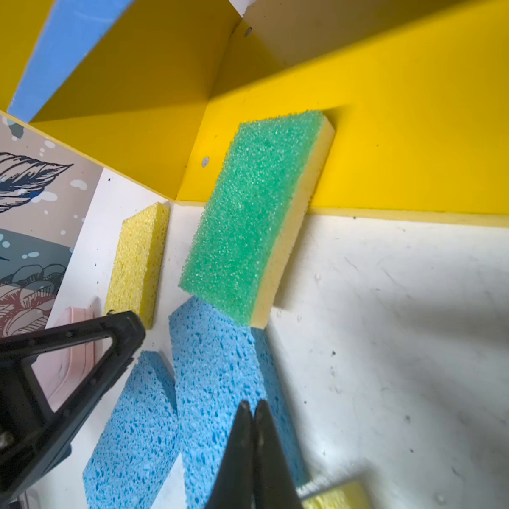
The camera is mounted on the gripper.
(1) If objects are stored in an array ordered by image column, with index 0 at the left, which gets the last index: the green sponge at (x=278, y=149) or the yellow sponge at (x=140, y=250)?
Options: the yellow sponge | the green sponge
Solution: the green sponge
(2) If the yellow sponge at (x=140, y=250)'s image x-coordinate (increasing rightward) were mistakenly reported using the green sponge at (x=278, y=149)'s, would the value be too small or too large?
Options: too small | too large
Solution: too large
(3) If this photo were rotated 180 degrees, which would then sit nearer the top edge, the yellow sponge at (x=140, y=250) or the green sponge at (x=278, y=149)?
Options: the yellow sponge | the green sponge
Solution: the yellow sponge
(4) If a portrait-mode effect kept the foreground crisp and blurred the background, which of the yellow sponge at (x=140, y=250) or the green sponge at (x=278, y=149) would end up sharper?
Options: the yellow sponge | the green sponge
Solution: the green sponge
